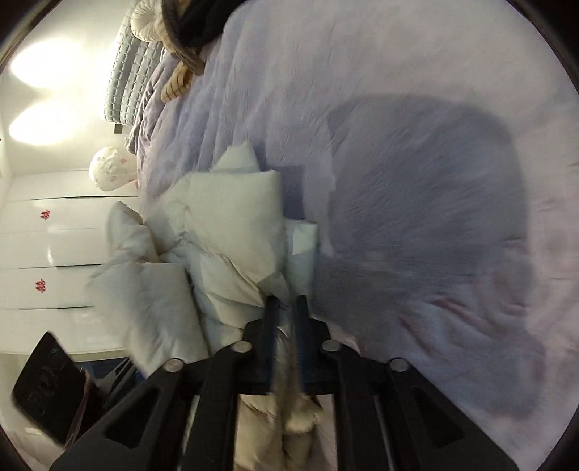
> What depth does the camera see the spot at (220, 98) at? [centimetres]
Measured from the camera, the spot at (220, 98) is 22.0 centimetres away.
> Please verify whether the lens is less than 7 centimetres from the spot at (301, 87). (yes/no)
no
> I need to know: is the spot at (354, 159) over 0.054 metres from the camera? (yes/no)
yes
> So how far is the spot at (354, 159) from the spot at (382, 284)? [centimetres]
The Euclidean distance from the spot at (354, 159) to the spot at (382, 284) measures 6.0 centimetres.
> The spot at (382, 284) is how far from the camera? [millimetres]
In camera coordinates, the spot at (382, 284) has a depth of 96 millimetres.
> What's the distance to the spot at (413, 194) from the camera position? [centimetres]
The estimated depth of the spot at (413, 194) from the camera is 7.8 centimetres.
